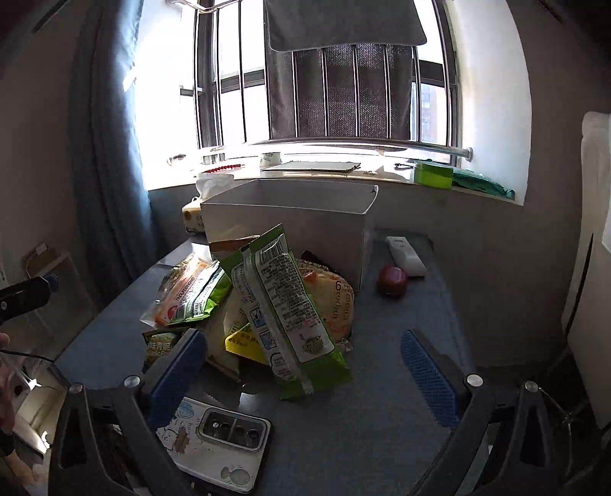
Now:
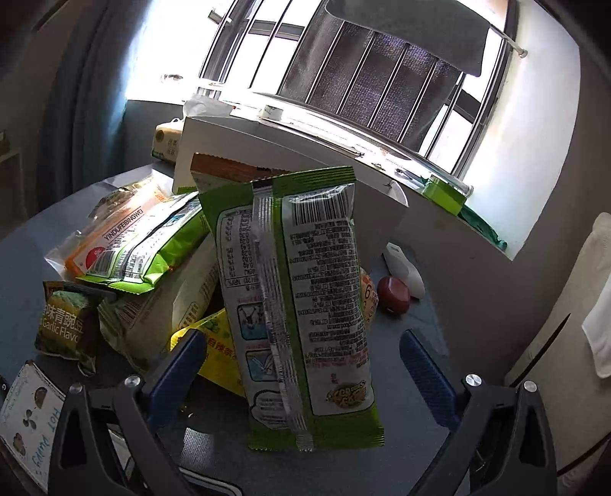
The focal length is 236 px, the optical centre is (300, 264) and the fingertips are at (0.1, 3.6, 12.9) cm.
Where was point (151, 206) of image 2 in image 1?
[198, 273]
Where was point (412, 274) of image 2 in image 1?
[410, 257]
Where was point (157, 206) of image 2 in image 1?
[202, 272]
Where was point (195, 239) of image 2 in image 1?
[228, 286]
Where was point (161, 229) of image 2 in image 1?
[208, 285]
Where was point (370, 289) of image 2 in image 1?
[340, 283]
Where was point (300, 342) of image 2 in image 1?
[280, 321]
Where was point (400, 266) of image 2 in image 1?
[399, 254]
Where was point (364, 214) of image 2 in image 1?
[333, 233]
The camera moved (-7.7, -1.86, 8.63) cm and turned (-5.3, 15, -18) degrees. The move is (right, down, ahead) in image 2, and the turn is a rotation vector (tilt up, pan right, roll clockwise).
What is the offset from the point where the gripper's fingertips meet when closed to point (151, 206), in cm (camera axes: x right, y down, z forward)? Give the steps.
In image 1: (198, 273)
Lens distortion: too large to triangulate
Estimated depth ≈ 18.4 cm
Right of the camera ≈ -14.1 cm
Down from the camera ≈ -5.4 cm
From the fingertips = (right, down, depth) - fingertips = (-14.1, -5.4, 18.4) - (0.1, 3.6, 12.9) = (-14.2, -9.0, 5.5) cm
Between the fingers? no
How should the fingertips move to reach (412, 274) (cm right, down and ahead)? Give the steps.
In image 1: (410, 257)
Lens distortion: small
With the camera's turn undone = (410, 257) rotated by (5.3, -15, 18) degrees = (343, 259)
Parallax in x = 343 - 412 = -69 px
Pixels from centre = 343 - 300 = 43 px
Depth = (focal length × move right - pixels from centre × move ahead) / parallax = (236 × (-7.7) - 43 × 8.63) / (-69) = (-1817.2 - 371.09) / (-69) = -2188.29 / (-69) = 31.7 cm
Right of the camera ≈ 16.3 cm
Down from the camera ≈ 1.5 cm
From the fingertips = (right, down, depth) - fingertips = (16.3, 1.5, 31.7) - (0.1, 3.6, 12.9) = (16.2, -2.1, 18.8) cm
Between the fingers? no
